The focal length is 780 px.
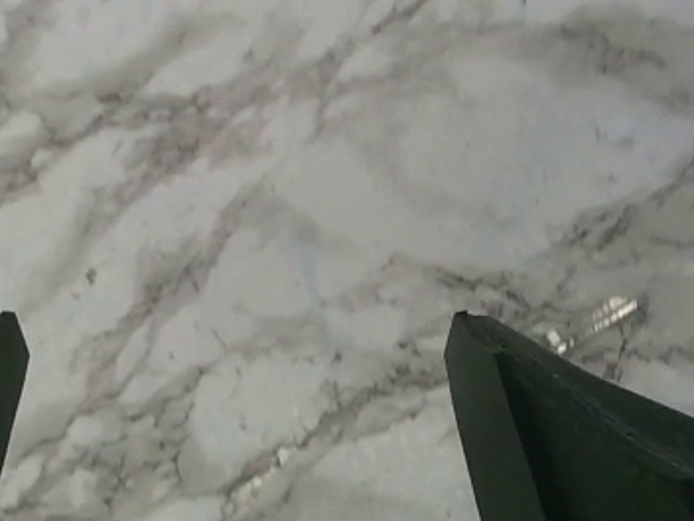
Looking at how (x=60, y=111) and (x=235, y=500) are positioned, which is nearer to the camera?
(x=235, y=500)

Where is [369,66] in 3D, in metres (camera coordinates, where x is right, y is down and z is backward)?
(0.009, -0.082, -0.328)

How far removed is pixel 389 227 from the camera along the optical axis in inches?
12.33

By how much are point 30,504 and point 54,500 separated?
1.6cm

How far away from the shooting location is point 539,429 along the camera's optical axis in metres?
0.10

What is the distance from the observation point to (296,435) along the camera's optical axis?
314mm

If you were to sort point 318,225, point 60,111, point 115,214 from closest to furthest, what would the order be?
1. point 318,225
2. point 115,214
3. point 60,111

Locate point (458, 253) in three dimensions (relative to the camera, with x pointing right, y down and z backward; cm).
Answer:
(4.2, -0.3, -30.1)

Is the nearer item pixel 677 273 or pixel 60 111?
pixel 677 273

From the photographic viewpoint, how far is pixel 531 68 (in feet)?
0.99

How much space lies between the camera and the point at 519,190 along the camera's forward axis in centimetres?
29.5

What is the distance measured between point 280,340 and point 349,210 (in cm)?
6.1

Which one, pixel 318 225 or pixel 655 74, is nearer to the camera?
pixel 655 74

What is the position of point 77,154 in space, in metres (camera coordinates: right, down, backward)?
(-0.139, -0.055, -0.387)

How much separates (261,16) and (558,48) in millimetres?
136

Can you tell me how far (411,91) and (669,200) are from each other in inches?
4.16

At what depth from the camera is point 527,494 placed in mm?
110

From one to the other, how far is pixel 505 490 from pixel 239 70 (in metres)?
0.28

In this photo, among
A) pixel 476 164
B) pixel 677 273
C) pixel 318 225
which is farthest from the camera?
pixel 318 225

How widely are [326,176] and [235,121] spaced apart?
0.06 metres

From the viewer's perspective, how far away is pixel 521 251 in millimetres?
291

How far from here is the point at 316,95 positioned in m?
0.34

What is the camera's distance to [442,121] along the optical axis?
311mm
